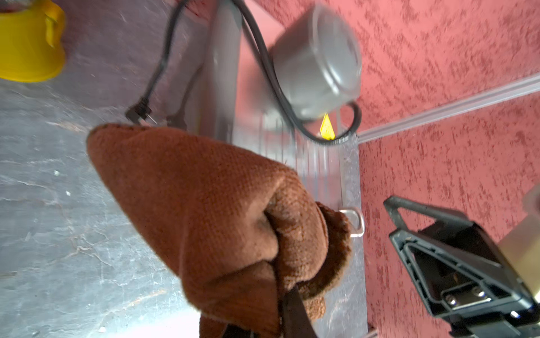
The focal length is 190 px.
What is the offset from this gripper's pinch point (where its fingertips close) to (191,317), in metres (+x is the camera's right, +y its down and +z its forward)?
(-0.133, 0.193, 0.235)

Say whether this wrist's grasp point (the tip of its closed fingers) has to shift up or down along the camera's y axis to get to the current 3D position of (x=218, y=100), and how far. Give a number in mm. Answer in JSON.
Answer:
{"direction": "up", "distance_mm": 92}

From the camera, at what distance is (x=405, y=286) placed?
0.667 m

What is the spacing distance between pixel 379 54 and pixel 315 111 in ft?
1.614

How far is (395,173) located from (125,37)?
0.925 meters

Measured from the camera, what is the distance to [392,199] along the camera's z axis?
206mm

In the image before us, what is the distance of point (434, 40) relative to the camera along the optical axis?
459 millimetres

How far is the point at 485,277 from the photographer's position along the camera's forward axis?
0.144 meters

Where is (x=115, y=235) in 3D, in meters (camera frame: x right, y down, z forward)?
(-0.230, 0.095, 0.285)

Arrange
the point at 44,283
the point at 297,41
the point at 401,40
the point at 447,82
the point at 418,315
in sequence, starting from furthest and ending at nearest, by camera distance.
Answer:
the point at 418,315
the point at 447,82
the point at 401,40
the point at 44,283
the point at 297,41

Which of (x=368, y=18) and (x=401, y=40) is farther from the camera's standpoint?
(x=401, y=40)

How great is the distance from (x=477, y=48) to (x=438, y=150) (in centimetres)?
32.1

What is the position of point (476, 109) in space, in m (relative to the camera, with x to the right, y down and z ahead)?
(0.697, -0.183, 0.632)

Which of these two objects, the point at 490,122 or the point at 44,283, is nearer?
the point at 44,283

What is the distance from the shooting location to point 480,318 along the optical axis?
0.157 metres

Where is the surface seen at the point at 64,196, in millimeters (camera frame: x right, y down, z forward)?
(-279, 37, 258)

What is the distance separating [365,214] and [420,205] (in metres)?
0.699

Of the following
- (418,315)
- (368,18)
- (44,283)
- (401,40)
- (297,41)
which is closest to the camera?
(297,41)

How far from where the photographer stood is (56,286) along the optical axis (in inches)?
9.50

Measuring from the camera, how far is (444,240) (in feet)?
0.673

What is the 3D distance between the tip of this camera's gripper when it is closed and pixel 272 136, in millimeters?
90

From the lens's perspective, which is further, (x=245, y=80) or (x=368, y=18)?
(x=368, y=18)

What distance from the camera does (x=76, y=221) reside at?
0.858 feet

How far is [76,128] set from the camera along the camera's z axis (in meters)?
0.278

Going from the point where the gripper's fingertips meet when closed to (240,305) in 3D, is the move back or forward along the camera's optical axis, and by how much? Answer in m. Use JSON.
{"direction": "back", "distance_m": 0.040}

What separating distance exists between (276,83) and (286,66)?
0.014 m

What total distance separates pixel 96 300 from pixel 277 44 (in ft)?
1.236
